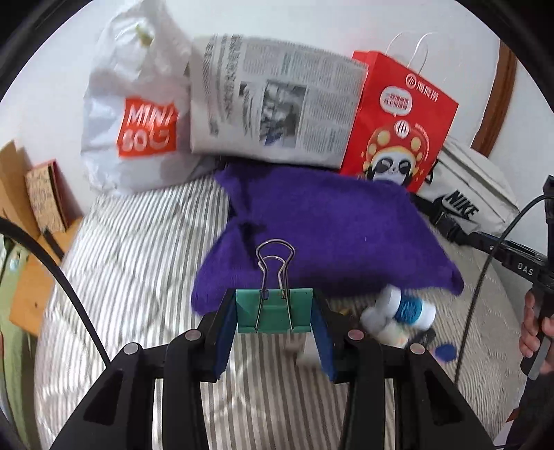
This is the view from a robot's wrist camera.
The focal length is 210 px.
If I'm looking through this camera, how far away is the green binder clip at x=274, y=310 in millimetres? Answer in JSON.

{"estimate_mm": 110}

What's the depth of the point at x=321, y=338 in this frame in millimetres? Answer in JSON.

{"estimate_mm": 83}

How far away does the striped bed at x=132, y=249 sit from the point where this was shot in millimetres? Answer in JSON.

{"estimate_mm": 218}

Give me the difference in range between the point at x=386, y=220 and the point at x=242, y=232, the first being farther. (in millimetres) Answer in JSON.

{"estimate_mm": 116}

What is the depth value of the point at x=363, y=356 in millimetres? Answer in JSON.

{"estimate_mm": 61}

What distance separates the point at x=446, y=164 from the camera in millimetres? Answer in JSON.

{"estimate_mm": 336}

